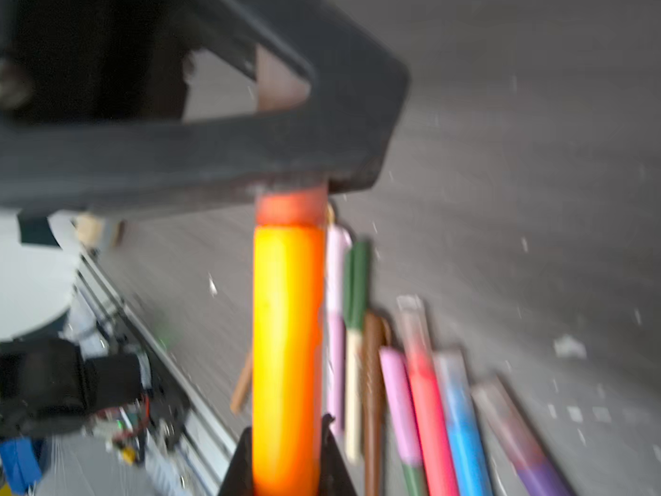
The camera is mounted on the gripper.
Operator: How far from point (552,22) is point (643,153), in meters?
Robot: 0.078 meters
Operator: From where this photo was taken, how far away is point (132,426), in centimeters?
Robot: 32.9 centimeters
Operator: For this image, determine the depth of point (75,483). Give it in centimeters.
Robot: 44.9 centimeters
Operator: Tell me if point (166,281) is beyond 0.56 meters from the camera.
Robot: no
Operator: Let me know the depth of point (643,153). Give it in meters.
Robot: 0.163 meters
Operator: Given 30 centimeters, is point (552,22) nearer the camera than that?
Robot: yes
